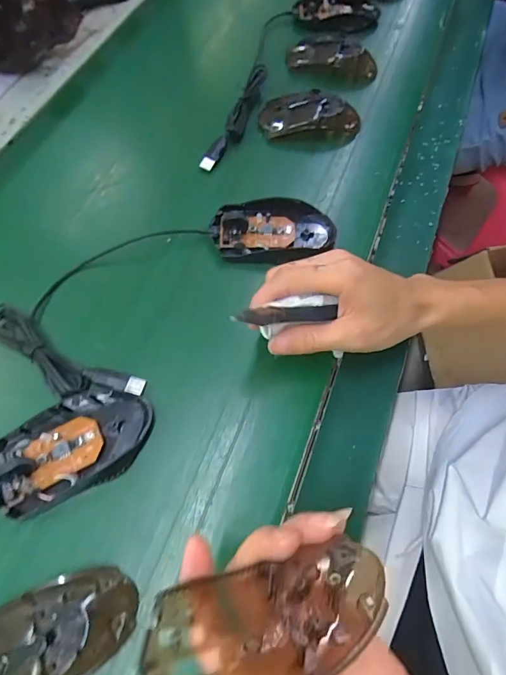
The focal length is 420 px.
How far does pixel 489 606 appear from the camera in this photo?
15.06 inches

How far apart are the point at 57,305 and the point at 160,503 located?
0.200 metres

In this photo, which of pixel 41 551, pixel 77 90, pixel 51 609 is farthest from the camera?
pixel 77 90

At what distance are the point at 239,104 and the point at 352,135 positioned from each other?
12.7cm

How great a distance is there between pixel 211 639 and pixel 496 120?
88.7 centimetres

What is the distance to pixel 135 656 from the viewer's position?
0.270m

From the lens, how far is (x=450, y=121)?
45.2cm

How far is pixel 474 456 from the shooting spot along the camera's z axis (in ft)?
1.404

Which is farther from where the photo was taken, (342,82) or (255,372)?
(342,82)

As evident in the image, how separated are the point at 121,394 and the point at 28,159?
37.1 cm

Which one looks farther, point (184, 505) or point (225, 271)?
point (225, 271)

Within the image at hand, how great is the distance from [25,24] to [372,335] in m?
0.592

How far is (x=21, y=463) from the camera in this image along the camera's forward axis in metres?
0.292

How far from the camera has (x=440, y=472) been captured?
1.470 ft

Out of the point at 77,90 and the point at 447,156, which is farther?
the point at 77,90

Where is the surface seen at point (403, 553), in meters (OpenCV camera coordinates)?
(0.168, 0.238, 0.460)

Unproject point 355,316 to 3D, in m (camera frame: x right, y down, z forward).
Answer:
(0.072, -0.015, 0.285)

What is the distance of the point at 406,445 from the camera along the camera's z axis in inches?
20.65

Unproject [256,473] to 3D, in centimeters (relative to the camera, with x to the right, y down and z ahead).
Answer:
(0.3, 10.0, 31.3)

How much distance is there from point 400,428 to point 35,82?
2.018 ft

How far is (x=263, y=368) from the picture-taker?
352mm

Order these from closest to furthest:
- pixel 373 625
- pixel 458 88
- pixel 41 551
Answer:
pixel 373 625, pixel 41 551, pixel 458 88

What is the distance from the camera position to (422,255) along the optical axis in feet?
1.261
